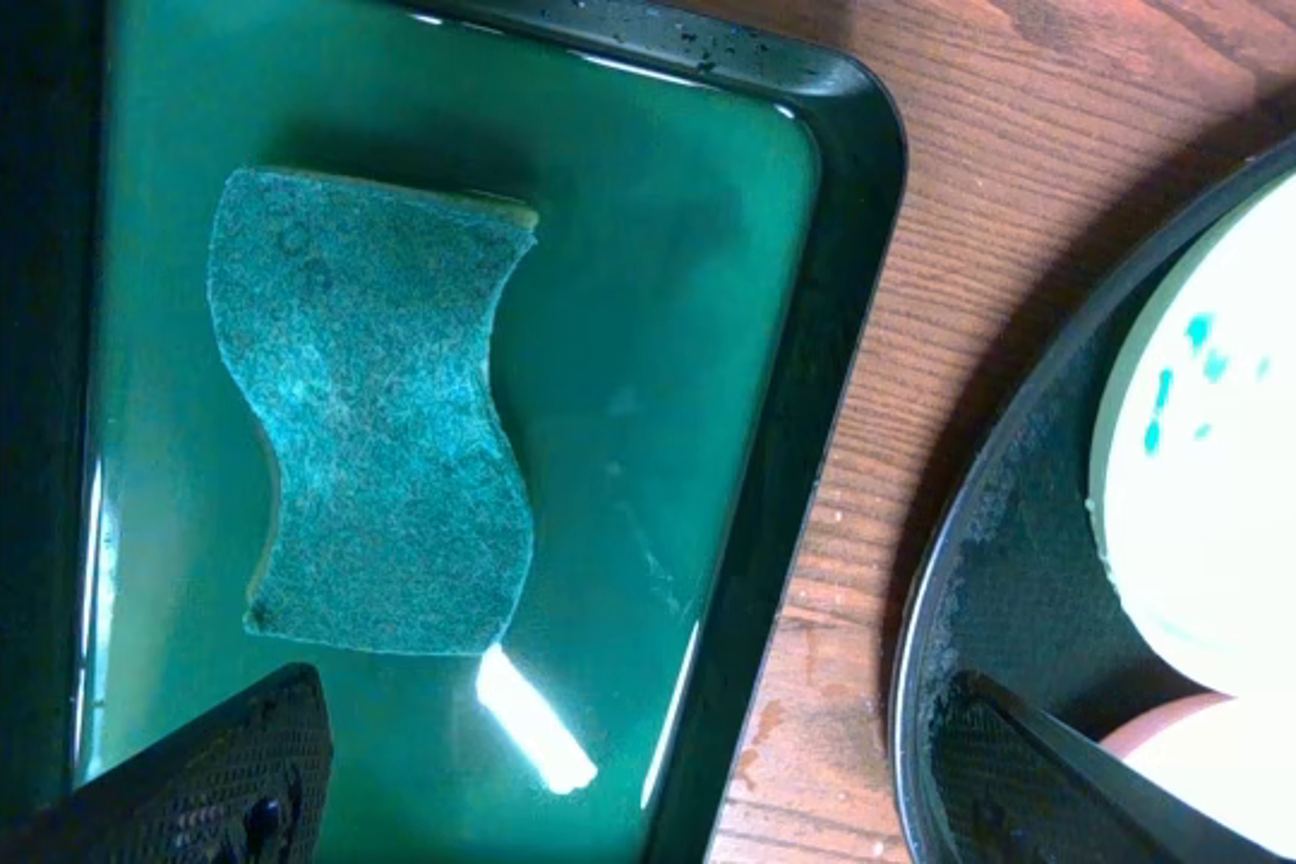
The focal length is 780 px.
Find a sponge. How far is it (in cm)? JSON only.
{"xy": [363, 267], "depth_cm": 17.0}
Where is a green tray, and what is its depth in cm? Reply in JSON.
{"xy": [692, 140], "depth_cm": 20.1}
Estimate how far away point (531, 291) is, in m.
0.205
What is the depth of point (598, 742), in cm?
24.7
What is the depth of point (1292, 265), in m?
0.229
